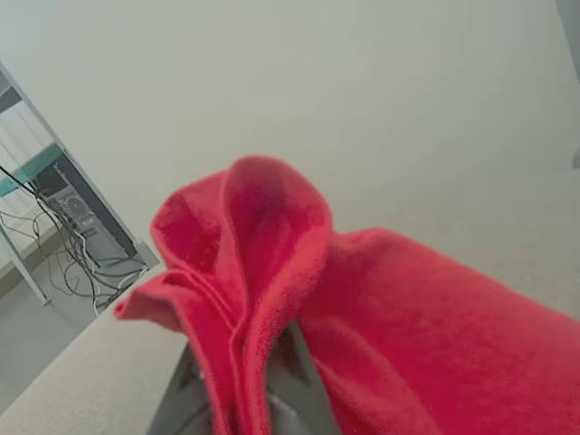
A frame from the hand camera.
Of the spot at (x=310, y=142) and the spot at (x=523, y=93), which has the smaller depth? Format: JSON
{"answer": "spot at (x=523, y=93)"}
Camera distance of the spot at (x=462, y=171), in centimeters? Format: JSON
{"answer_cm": 71.3}
Please report how much more distance separates the camera from the spot at (x=1, y=15) than from the spot at (x=475, y=104). In centimeters, please. Format: JSON
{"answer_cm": 31.5}
